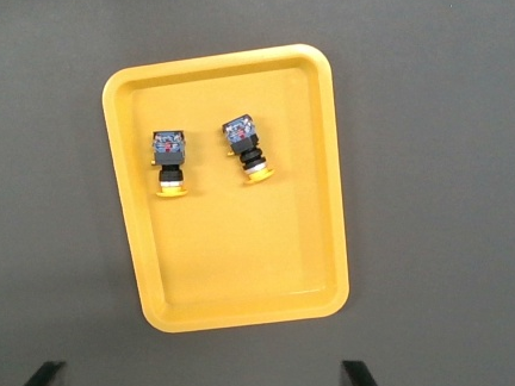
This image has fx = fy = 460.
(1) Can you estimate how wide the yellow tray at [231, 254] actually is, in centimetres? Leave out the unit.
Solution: 26.4
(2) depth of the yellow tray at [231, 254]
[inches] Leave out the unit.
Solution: 23.8
